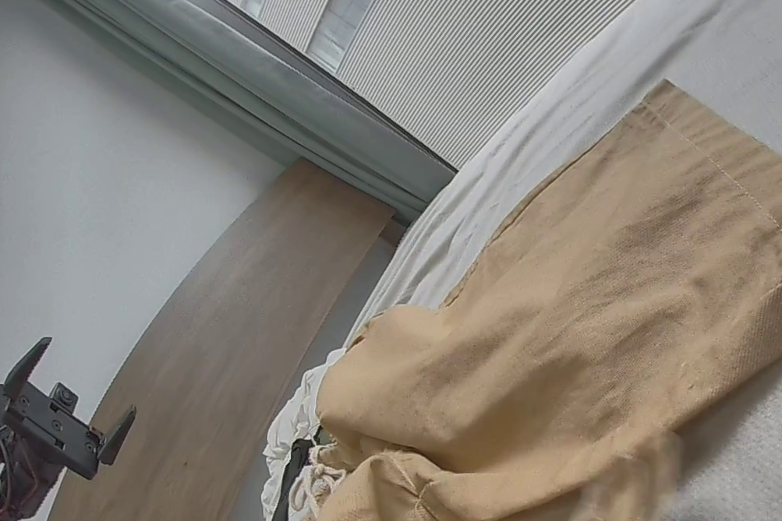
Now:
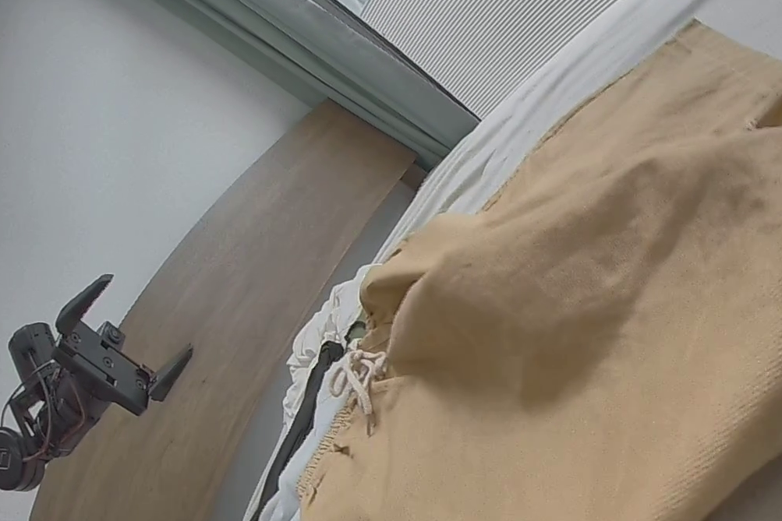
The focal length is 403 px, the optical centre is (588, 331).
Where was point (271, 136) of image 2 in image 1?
[245, 199]
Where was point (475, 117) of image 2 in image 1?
[450, 170]
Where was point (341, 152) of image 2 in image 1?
[317, 213]
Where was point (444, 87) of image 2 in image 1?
[418, 140]
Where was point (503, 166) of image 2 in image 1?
[466, 247]
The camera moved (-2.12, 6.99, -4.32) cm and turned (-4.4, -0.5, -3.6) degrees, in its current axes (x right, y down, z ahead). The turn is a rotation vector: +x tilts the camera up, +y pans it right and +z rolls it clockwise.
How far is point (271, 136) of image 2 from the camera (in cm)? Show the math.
Match in image 1: (245, 199)
Lens distortion: too large to triangulate
Depth by eye ≈ 100.3 cm
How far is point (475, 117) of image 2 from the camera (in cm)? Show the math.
Match in image 1: (450, 170)
Lens distortion: too large to triangulate
Depth by eye ≈ 124.9 cm
